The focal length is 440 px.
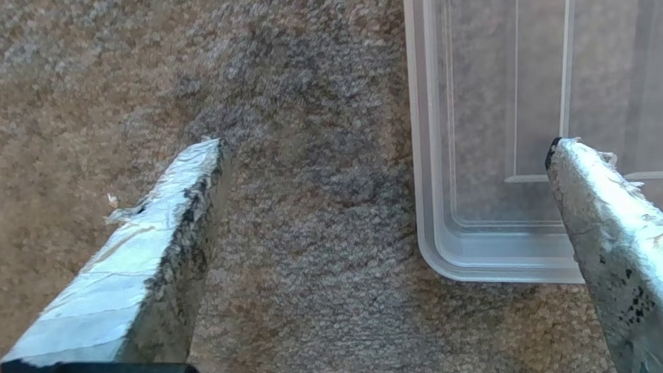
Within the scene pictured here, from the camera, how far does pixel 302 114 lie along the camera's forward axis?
0.489 feet

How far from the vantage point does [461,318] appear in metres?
0.155

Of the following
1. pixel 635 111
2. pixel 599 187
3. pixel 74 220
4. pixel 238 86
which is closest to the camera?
pixel 599 187

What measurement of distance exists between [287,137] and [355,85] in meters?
0.030

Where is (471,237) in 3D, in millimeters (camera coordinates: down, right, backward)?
(17, 47, -145)

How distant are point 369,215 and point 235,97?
62mm

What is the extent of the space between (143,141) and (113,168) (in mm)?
19

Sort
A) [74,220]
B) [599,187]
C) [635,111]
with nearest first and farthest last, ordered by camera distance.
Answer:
1. [599,187]
2. [635,111]
3. [74,220]

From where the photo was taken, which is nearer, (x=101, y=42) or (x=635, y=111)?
(x=635, y=111)

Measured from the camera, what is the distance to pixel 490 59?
0.129m

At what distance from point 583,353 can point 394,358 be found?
0.066m

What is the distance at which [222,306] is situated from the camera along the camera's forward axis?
0.180m

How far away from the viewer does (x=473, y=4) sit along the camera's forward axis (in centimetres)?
12.6

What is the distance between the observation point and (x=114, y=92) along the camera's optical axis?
0.540 ft

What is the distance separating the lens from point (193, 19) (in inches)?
5.87

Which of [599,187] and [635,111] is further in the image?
[635,111]

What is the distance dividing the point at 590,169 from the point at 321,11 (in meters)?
0.090

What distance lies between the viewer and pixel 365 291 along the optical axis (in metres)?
0.162

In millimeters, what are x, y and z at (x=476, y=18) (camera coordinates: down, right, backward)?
(-49, 43, -127)

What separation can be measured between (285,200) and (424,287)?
58 mm

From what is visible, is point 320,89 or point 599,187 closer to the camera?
point 599,187

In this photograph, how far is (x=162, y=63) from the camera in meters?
0.156

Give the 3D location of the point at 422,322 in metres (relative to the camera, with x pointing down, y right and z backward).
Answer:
(0.049, 0.033, -0.159)
